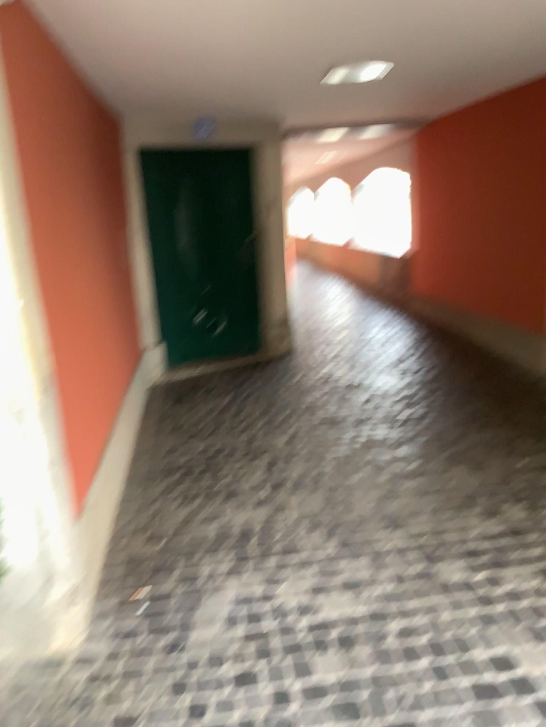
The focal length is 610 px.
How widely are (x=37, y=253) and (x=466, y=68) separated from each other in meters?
2.88

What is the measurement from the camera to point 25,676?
197 cm

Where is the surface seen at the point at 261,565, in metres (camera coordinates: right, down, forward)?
(-0.05, 0.83, 2.48)

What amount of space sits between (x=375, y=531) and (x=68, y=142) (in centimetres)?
223

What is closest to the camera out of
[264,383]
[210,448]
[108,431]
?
[108,431]

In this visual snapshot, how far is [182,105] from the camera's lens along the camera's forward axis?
3.94 meters

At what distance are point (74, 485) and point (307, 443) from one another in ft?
5.47

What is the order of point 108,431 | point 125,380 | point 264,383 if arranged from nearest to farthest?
point 108,431 < point 125,380 < point 264,383

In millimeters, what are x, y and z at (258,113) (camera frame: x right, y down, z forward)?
(-113, -1827, 4484)

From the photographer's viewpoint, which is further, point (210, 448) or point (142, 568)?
point (210, 448)

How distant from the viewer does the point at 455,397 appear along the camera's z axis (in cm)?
425

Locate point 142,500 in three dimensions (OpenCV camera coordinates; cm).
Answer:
(-67, 71, 310)

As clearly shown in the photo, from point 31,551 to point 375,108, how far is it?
409 cm

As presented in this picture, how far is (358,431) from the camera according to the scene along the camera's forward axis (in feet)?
12.4

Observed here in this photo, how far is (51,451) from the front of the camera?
1.98m

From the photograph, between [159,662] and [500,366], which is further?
[500,366]

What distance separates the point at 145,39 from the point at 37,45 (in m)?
0.55

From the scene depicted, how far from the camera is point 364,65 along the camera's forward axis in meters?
3.44

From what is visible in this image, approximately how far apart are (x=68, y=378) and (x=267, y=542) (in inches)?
43.0

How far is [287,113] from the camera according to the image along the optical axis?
4.62 meters

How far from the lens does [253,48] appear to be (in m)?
2.95

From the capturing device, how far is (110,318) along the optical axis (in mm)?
3701

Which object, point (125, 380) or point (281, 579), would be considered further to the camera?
point (125, 380)
